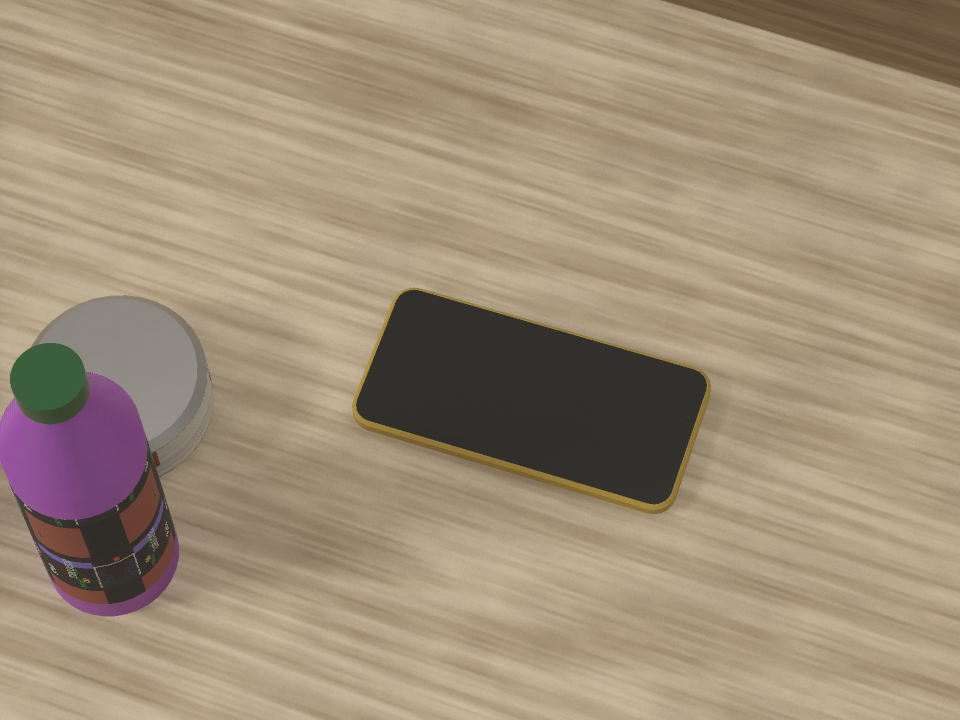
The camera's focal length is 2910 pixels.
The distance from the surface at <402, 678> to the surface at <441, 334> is 0.17 metres.
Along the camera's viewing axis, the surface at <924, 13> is 2.39 metres out.
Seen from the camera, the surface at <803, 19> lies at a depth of 2.39 metres.
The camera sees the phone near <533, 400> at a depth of 1.34 metres.
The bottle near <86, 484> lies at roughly 1.19 metres from the camera.
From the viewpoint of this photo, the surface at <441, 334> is 1.36 metres away.
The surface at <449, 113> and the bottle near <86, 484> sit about 0.32 metres from each other.
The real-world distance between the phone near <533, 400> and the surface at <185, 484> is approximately 0.16 metres.
